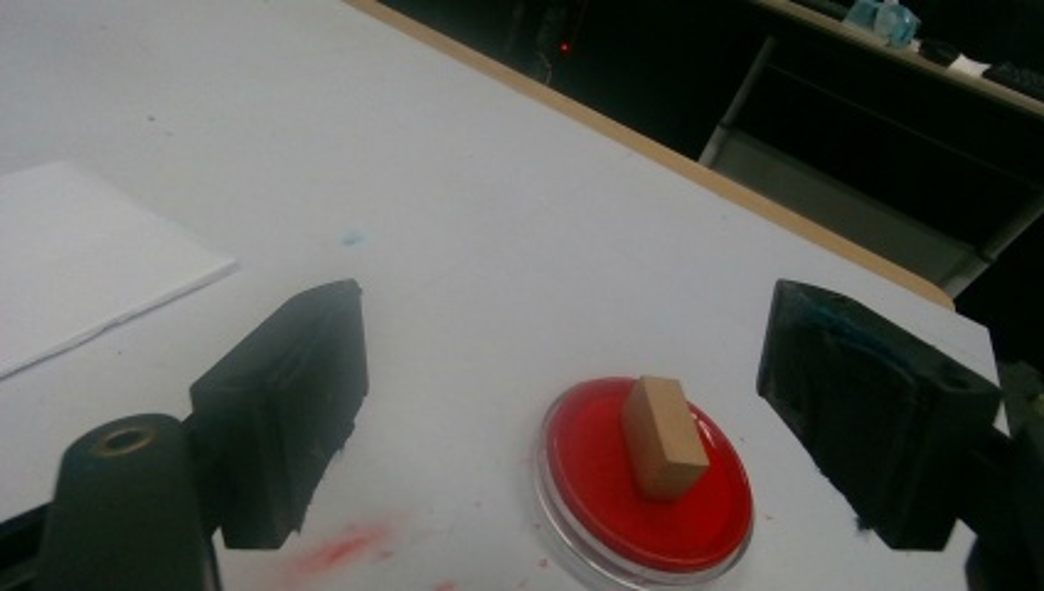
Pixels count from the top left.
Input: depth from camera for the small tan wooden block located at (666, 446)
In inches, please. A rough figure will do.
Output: 6in.
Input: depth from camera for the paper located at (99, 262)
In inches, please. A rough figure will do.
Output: 8in.
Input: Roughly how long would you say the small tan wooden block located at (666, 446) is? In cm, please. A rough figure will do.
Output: Roughly 4cm.
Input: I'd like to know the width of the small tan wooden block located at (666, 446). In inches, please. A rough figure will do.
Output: The small tan wooden block located at (666, 446): about 1in.
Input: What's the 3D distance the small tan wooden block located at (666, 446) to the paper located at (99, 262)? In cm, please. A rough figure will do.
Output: That's roughly 22cm.
